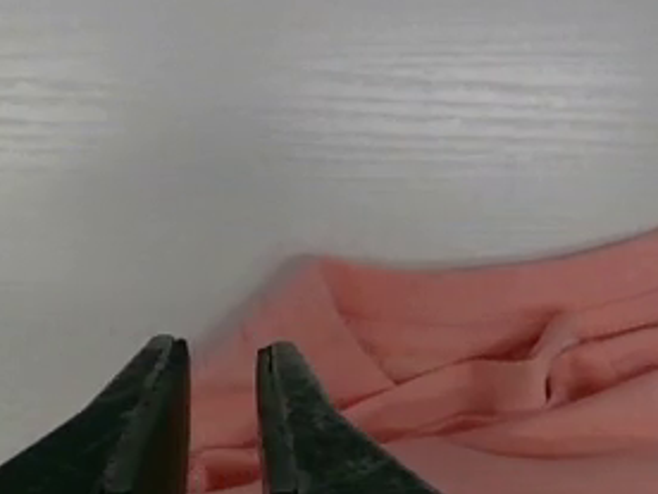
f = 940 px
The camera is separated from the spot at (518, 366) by 11.1 inches.
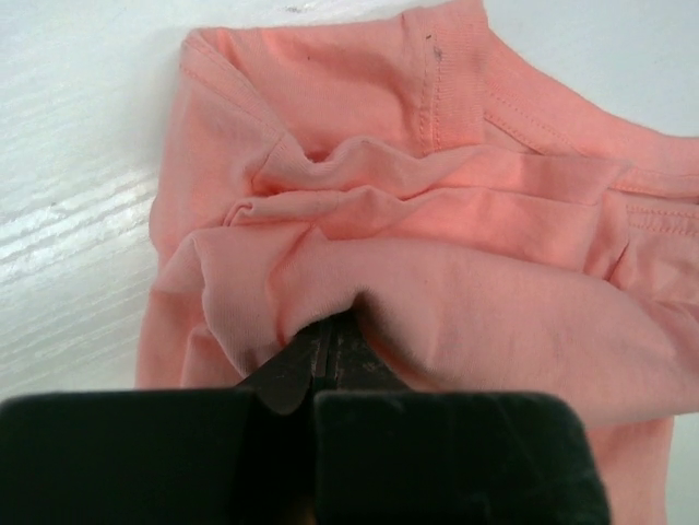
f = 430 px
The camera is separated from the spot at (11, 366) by 5.0 inches.
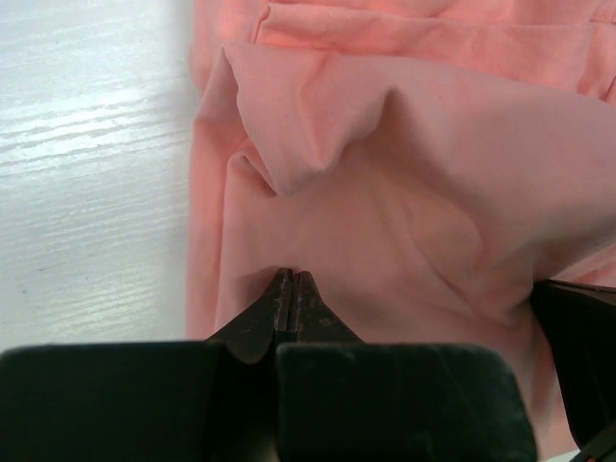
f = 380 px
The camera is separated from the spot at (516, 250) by 6.0 inches.
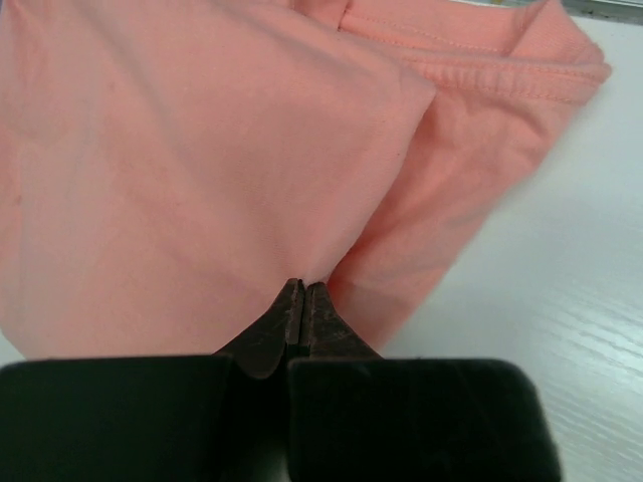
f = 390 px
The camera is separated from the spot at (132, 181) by 7.6 inches.
